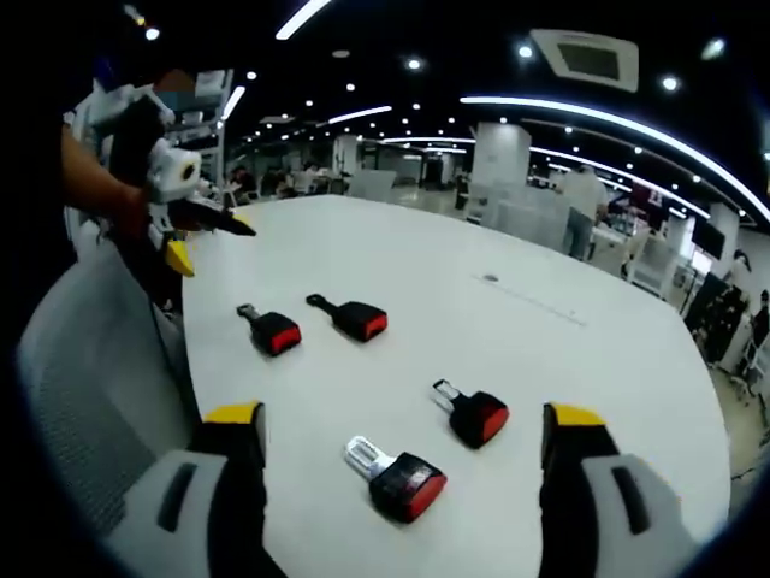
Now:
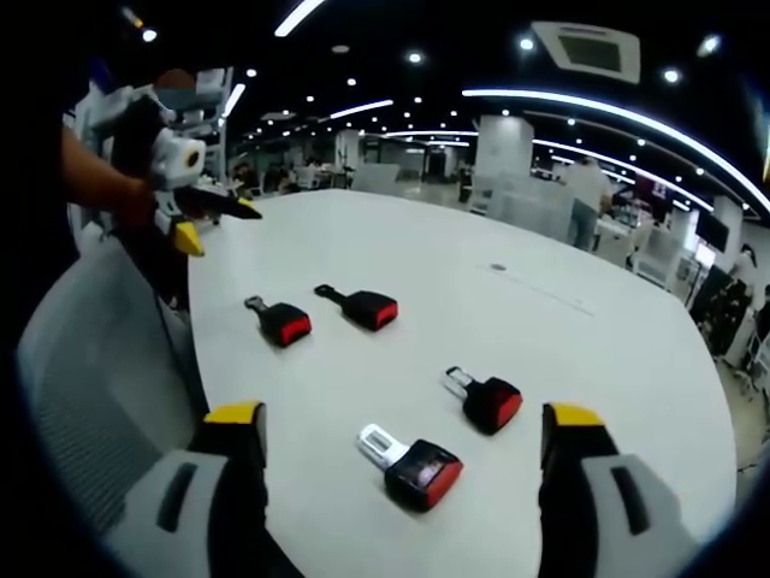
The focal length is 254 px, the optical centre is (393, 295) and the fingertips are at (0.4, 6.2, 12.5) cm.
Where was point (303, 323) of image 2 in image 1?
[293, 333]
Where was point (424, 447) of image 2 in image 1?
[408, 459]
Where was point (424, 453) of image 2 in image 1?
[408, 465]
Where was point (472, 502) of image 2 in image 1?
[456, 515]
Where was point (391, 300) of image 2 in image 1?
[381, 311]
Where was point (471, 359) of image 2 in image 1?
[459, 371]
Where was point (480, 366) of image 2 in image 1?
[468, 377]
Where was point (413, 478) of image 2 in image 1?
[398, 489]
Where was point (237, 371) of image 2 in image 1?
[229, 379]
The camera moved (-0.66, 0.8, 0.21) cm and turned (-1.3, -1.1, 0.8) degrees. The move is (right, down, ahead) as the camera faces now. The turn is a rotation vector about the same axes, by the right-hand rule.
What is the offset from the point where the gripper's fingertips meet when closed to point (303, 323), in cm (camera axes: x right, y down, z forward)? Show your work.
In image 1: (293, 333)
Lens distortion: small
Without the rotation = (293, 333) rotated by (1.3, 1.1, -0.8) degrees = (299, 328)
Shift in y = 328 - 323 = 5 px, too small to triangulate
Estimated depth ~ 30.6 cm
Right of the camera ~ -11.3 cm
Down from the camera ~ 3.6 cm
Offset = (right, down, depth) - fingertips = (-11.3, 3.6, 30.6) - (0.4, 6.2, 12.5) = (-11.7, -2.6, 18.1) cm
Between the fingers? no
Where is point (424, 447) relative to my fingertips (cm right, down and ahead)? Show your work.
In image 1: (408, 459)
Lens distortion: too large to triangulate
Estimated depth ~ 16.7 cm
Right of the camera ~ 2.3 cm
Down from the camera ~ 11.5 cm
Offset = (right, down, depth) - fingertips = (2.3, 11.5, 16.7) - (0.4, 6.2, 12.5) = (1.9, 5.3, 4.2) cm
Between the fingers? no
